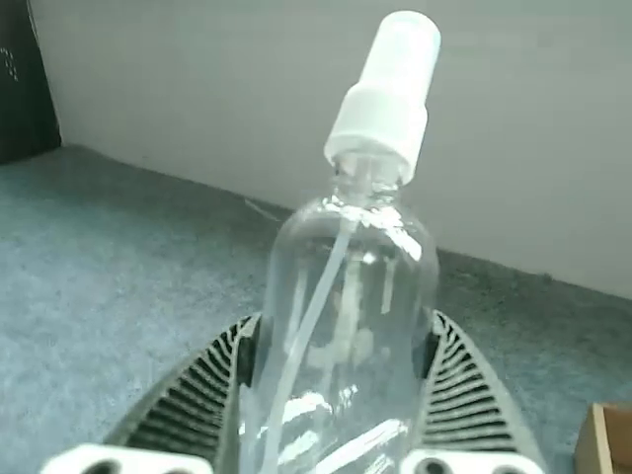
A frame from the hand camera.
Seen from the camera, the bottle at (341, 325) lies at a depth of 101 mm.
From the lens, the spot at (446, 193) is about 449 mm away.
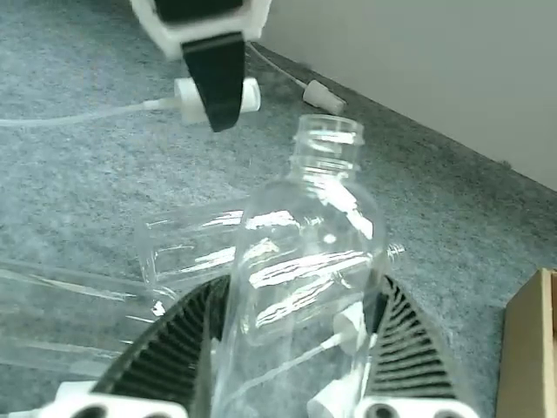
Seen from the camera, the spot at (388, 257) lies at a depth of 269 mm.
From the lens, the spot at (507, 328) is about 245 mm away.
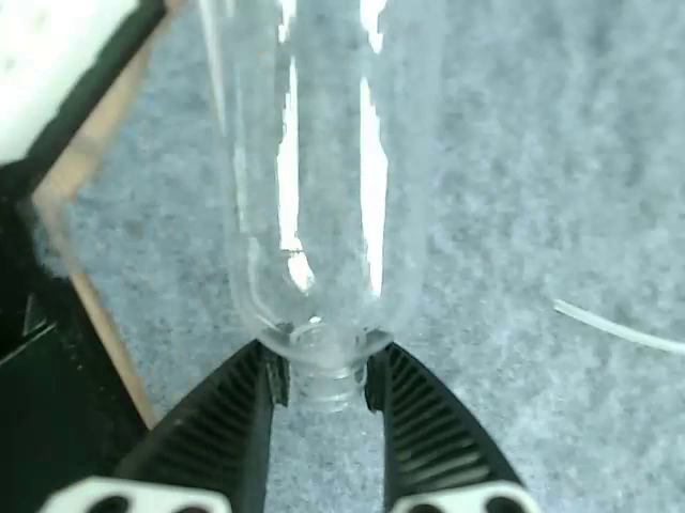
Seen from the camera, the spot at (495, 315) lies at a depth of 134 mm.
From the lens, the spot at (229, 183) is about 124 mm away.
